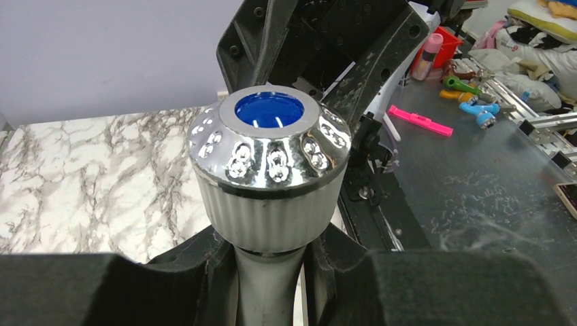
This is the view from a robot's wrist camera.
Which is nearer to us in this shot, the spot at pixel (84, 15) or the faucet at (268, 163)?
Going with the faucet at (268, 163).

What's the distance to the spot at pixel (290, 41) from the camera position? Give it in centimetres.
Its depth is about 19.6 cm.

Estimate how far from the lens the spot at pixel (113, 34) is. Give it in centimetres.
64.3 cm or so.

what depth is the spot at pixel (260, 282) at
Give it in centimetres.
Depth: 9.1 cm.

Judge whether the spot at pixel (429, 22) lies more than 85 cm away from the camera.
No.

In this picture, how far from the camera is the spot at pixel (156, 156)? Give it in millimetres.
I'd estimate 656 mm.

